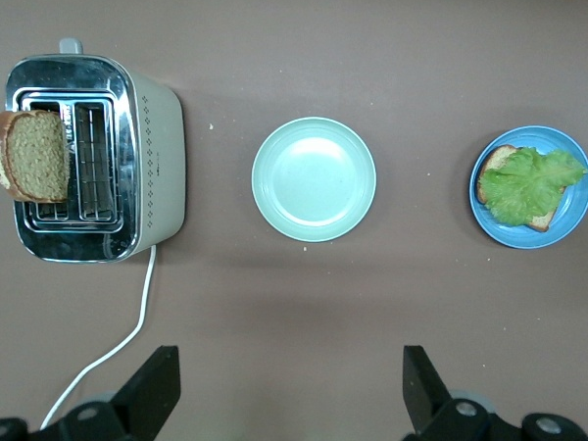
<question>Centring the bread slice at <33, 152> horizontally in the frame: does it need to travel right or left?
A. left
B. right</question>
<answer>B. right</answer>
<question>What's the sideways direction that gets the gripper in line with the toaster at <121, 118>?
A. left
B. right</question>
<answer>A. left</answer>
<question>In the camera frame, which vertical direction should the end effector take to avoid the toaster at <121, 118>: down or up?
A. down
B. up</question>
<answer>A. down</answer>
